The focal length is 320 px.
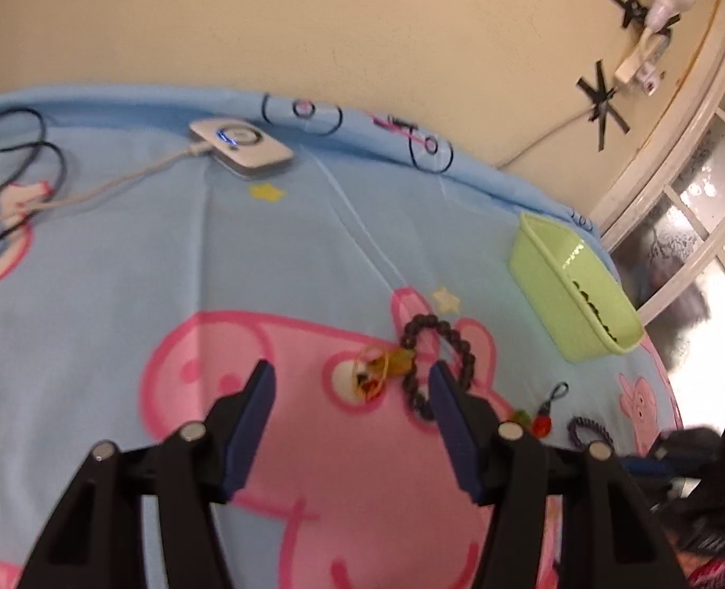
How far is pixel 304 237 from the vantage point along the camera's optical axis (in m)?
0.214

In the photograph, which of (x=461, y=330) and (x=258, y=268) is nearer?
(x=258, y=268)

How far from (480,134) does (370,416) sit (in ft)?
1.313

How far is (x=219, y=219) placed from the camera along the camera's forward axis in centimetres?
19.1

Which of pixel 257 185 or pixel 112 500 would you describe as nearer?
pixel 112 500

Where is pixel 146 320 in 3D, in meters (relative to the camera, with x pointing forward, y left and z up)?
(0.131, 0.103, -0.012)

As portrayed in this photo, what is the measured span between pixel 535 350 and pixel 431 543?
0.182m

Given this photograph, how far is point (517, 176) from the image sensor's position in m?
0.468

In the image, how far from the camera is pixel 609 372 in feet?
0.936

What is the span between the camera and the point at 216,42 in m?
0.211

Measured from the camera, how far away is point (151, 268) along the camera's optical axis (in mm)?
148

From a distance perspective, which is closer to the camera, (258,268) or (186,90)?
(258,268)

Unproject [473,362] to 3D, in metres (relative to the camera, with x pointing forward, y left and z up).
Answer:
(0.198, -0.072, -0.044)

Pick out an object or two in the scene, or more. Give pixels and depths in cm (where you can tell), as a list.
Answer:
- green basket (551, 286): 25.5 cm
- blue sheet (136, 286): 13.8 cm
- yellow cord charm (373, 372)
- dark bead bracelet (433, 351)

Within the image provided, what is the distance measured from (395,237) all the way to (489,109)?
0.267m

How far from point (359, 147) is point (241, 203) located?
158 millimetres

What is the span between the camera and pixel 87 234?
13.9 cm

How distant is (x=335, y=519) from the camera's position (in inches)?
4.43
